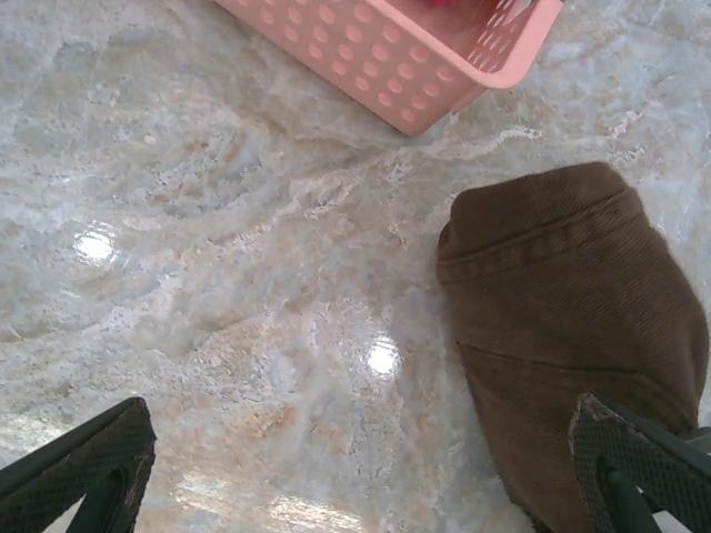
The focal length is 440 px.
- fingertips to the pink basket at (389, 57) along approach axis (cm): 15.6
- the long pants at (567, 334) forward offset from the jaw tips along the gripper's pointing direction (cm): 8.0
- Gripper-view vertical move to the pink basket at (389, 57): up
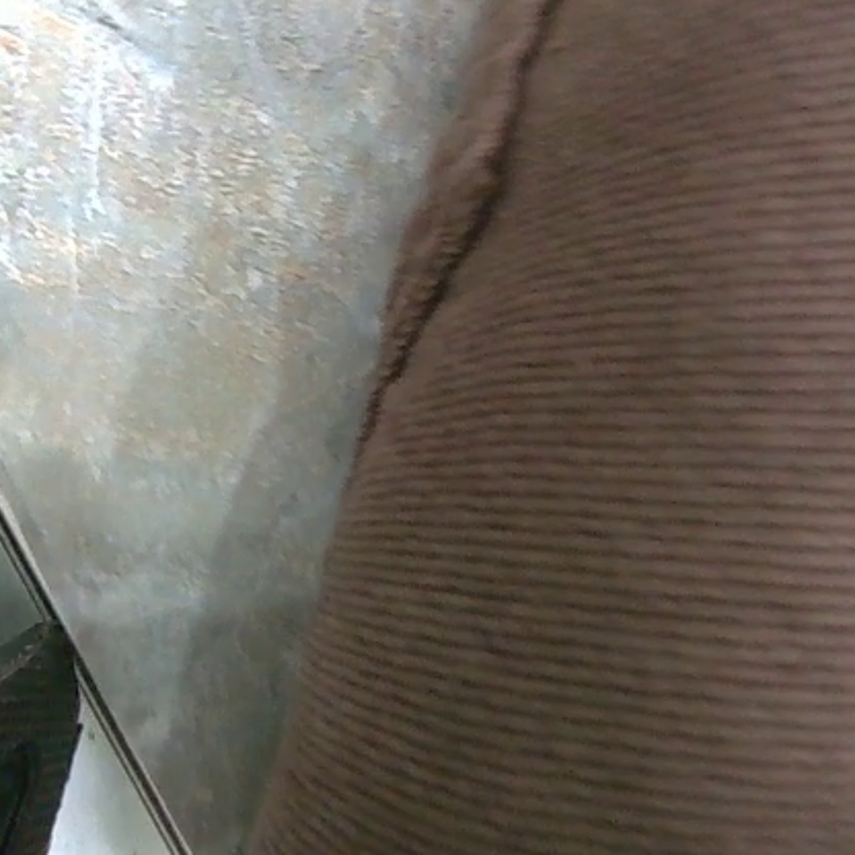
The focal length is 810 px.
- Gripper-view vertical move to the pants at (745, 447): up
